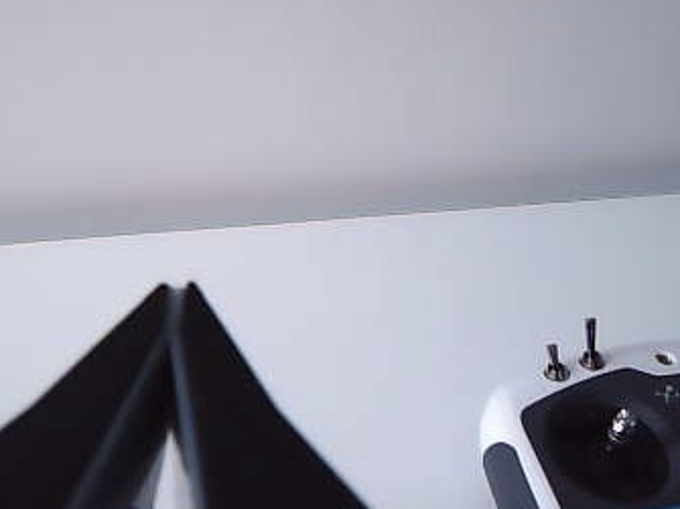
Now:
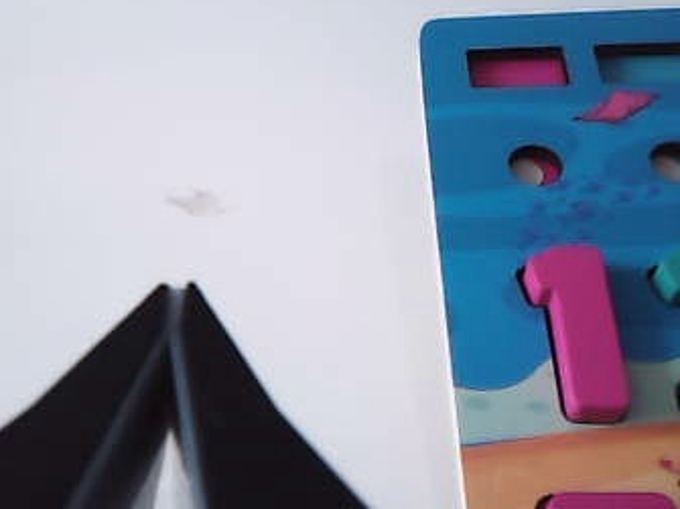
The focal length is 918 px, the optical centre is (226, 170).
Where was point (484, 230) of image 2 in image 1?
out of view
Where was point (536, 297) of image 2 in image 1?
out of view
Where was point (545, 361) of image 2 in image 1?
out of view
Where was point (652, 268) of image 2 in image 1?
out of view
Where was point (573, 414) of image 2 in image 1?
out of view
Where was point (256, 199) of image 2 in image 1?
out of view
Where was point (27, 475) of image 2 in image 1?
on the gripper
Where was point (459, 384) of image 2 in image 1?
out of view
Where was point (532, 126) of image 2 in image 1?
out of view
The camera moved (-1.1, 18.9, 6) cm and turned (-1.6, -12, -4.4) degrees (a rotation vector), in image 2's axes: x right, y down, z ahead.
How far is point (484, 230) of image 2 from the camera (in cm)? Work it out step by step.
In image 1: out of view, so can't triangulate
Estimated depth ≈ 23.4 cm
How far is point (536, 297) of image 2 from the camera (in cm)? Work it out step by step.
In image 1: out of view, so can't triangulate
Estimated depth ≈ 21.6 cm
